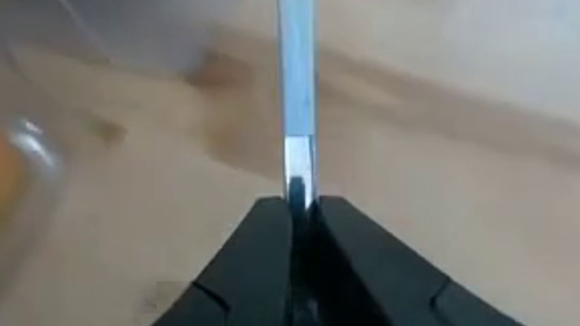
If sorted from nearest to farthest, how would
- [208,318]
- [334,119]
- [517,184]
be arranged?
[208,318], [517,184], [334,119]

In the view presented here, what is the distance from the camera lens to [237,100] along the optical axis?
0.254m

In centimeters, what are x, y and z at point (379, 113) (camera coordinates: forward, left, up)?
(24.0, -3.2, 1.8)

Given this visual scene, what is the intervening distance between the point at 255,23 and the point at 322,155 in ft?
0.230

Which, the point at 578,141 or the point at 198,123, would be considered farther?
the point at 198,123

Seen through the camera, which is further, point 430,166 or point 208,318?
point 430,166

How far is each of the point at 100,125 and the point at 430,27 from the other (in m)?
0.133

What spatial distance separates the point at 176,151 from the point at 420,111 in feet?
0.295

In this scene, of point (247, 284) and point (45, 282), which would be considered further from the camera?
point (45, 282)

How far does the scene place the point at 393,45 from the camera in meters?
0.253

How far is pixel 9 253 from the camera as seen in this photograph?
238 millimetres

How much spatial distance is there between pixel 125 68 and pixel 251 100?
0.059m

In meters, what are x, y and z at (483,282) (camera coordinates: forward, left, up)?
(0.205, -0.057, -0.035)

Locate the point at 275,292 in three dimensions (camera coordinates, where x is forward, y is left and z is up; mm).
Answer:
(76, 2, -14)

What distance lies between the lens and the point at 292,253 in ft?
0.292

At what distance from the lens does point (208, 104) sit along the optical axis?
0.256 metres

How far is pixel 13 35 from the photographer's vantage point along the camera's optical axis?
11.65 inches

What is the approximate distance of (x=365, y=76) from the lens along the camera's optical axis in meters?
0.249

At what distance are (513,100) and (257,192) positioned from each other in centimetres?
9.4

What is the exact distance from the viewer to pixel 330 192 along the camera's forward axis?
0.229 m

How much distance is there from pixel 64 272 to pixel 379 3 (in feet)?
0.514

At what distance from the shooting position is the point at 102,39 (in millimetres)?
283

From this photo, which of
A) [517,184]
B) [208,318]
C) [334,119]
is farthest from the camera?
[334,119]
